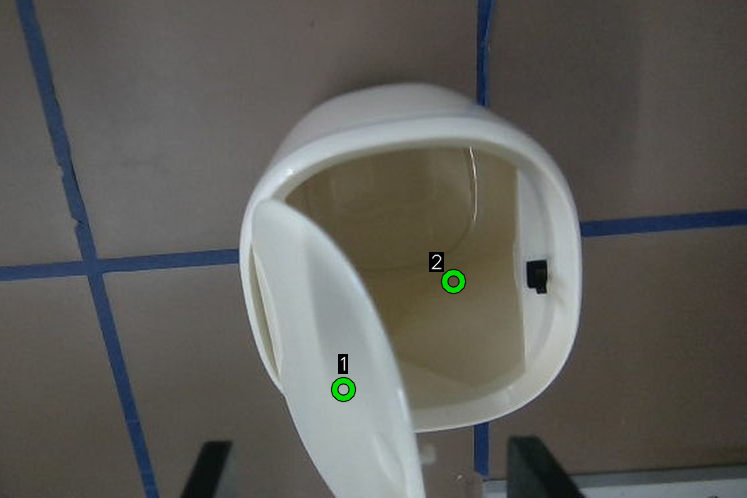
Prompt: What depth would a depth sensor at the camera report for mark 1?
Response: 0.204 m

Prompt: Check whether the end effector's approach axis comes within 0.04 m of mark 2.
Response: no

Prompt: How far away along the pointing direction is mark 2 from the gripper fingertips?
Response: 0.190 m

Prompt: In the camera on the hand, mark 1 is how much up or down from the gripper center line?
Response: up: 0.005 m

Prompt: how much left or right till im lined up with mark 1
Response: left: 0.006 m

